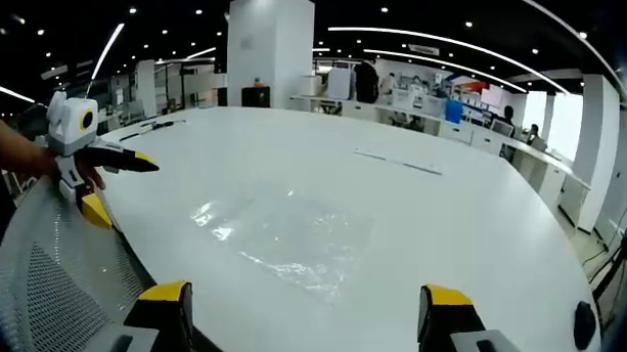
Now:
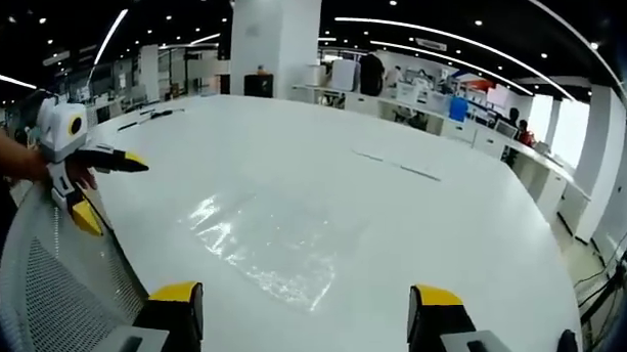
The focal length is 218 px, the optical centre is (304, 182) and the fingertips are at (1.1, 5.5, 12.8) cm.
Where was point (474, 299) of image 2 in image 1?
[484, 287]
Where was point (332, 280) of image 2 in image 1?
[346, 274]
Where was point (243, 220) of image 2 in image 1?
[251, 217]
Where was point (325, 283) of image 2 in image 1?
[339, 276]
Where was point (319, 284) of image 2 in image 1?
[333, 278]
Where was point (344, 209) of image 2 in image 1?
[350, 205]
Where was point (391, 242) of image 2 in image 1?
[399, 234]
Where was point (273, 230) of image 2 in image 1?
[281, 227]
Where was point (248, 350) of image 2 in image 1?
[265, 345]
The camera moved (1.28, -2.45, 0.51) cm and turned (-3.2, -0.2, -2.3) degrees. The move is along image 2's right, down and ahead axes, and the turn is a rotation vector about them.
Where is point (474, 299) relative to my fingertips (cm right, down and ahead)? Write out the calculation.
In image 1: (484, 287)
Lens distortion: too large to triangulate
Depth ≈ 19.5 cm
Right of the camera ≈ 22.9 cm
Down from the camera ≈ 15.7 cm
From the fingertips = (right, down, depth) - fingertips = (22.9, 15.7, 19.5) - (1.1, 5.5, 12.8) = (21.8, 10.2, 6.7) cm
If I closed now, would that point be between the fingertips? no
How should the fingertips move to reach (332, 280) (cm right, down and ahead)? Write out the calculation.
In image 1: (346, 274)
Lens distortion: too large to triangulate
Depth ≈ 23.8 cm
Right of the camera ≈ 3.4 cm
Down from the camera ≈ 11.6 cm
From the fingertips = (right, down, depth) - fingertips = (3.4, 11.6, 23.8) - (1.1, 5.5, 12.8) = (2.3, 6.1, 11.0) cm
If I closed now, would that point be between the fingertips? no
